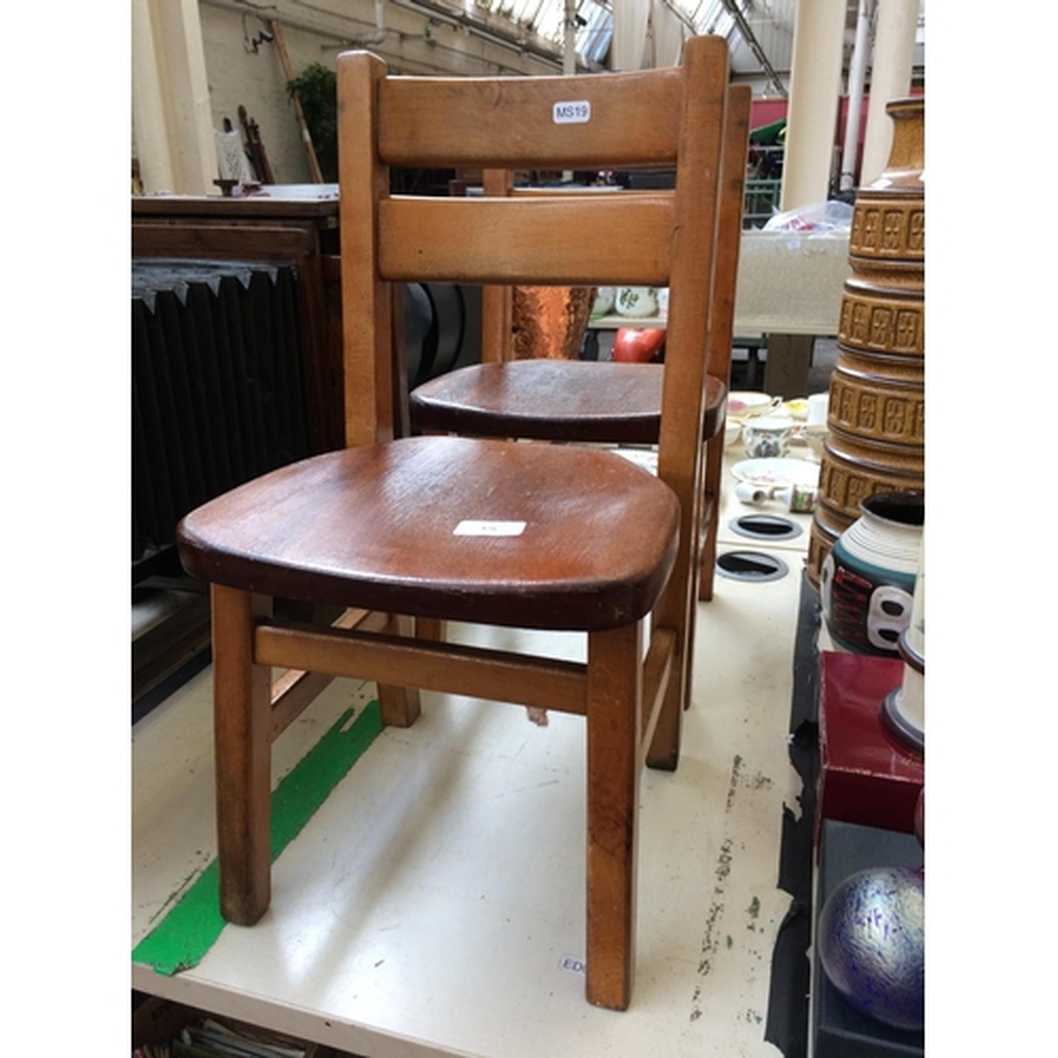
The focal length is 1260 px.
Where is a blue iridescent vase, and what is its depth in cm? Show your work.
Location: (877, 944)
Endpoints: (868, 870), (887, 1025)
Size in the image = sqrt((887 - 868)^2 + (1025 - 870)^2) = 156 px
Actual size ≈ 8.1 cm
Distance from the camera = focal length * actual size / size in the image = 1260 * 8.1 / 156 = 65.4 cm
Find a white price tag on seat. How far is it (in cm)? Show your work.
Location: (487, 527)
Endpoints: (453, 530), (523, 527)
Size in the image = sqrt((523 - 453)^2 + (530 - 527)^2) = 70 px
Actual size ≈ 4.0 cm
Distance from the camera = focal length * actual size / size in the image = 1260 * 4.0 / 70 = 72.0 cm
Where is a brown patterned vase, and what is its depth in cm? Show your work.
Location: (881, 345)
Endpoints: (817, 587), (919, 96)
Size in the image = sqrt((919 - 817)^2 + (587 - 96)^2) = 501 px
Actual size ≈ 42.3 cm
Distance from the camera = focal length * actual size / size in the image = 1260 * 42.3 / 501 = 106.4 cm
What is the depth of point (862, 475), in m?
1.09
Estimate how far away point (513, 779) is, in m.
0.93
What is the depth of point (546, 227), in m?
0.84
